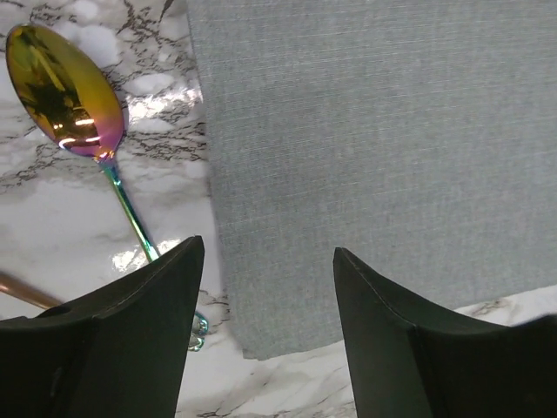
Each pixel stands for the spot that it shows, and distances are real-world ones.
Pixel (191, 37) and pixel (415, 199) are eighteen centimetres apart.
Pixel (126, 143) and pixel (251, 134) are seven centimetres apart.
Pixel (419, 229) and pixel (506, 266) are nine centimetres apart.
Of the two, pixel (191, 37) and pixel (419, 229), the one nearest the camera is pixel (191, 37).
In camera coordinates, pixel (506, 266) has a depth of twenty-eight centimetres.
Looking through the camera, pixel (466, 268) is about twenty-seven centimetres away.
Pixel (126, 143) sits twenty centimetres from the camera.
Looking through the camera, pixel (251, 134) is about twenty-one centimetres away.
